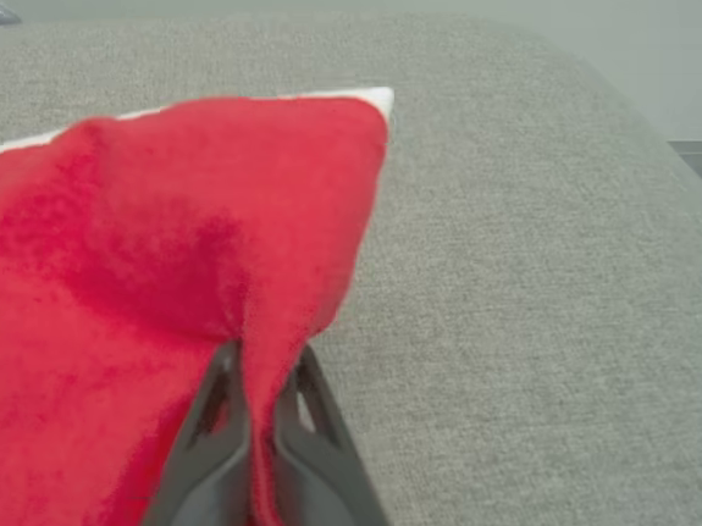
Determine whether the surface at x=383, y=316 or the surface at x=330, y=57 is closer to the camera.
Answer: Looks like the surface at x=383, y=316.
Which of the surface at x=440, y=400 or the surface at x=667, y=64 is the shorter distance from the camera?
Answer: That would be the surface at x=440, y=400.
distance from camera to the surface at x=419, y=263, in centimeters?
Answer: 21.4 centimeters.
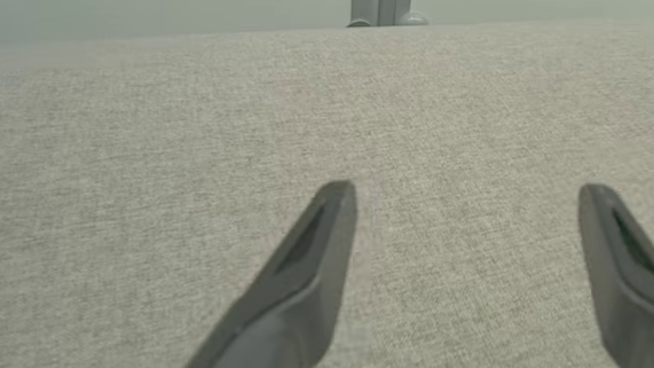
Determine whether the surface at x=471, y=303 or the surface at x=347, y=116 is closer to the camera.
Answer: Looks like the surface at x=471, y=303.
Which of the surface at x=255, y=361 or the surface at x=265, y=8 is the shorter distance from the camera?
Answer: That would be the surface at x=255, y=361.
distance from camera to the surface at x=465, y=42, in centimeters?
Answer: 32.6 centimeters.
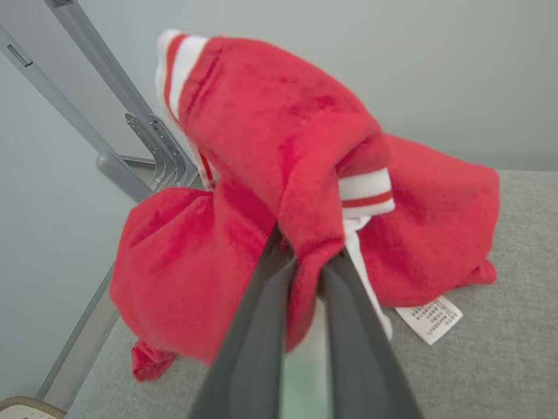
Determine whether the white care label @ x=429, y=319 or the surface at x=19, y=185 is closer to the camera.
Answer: Looks like the white care label @ x=429, y=319.
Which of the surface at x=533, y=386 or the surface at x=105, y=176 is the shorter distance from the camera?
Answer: That would be the surface at x=533, y=386.
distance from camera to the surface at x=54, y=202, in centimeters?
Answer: 50.4 centimeters.
